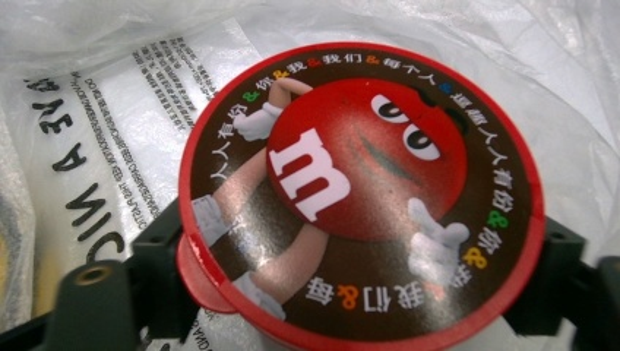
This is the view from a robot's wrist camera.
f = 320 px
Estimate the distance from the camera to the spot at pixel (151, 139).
About 147 millimetres.
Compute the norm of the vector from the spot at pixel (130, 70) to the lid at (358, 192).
Roughly 167 millimetres in a straight line.
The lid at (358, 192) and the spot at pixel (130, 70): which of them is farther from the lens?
Farther: the spot at pixel (130, 70)
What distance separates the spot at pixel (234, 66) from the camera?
Roughly 170 millimetres from the viewpoint.
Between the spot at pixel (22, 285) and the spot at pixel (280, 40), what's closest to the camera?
Closer: the spot at pixel (22, 285)
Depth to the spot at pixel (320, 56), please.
Approximately 64 millimetres.
